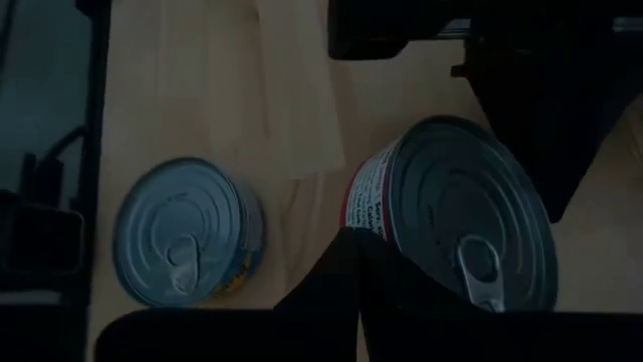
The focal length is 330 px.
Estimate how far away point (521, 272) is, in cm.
12.4
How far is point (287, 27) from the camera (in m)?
0.242
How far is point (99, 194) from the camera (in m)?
0.251
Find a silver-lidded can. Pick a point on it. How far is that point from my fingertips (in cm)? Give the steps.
Where the fingertips would meet: pixel (356, 239), depth ≈ 10.9 cm
Silver-lidded can: pixel (188, 230), depth ≈ 18.5 cm
Forward = object depth - fingertip depth = 18.5 - 10.9 = 7.6 cm
Right of the fingertips ≈ -8.8 cm
Down from the fingertips ≈ 0.8 cm
Total distance = sqrt(forward^2 + right^2 + down^2) = sqrt(7.6^2 + (-8.8)^2 + 0.8^2) = 11.7 cm
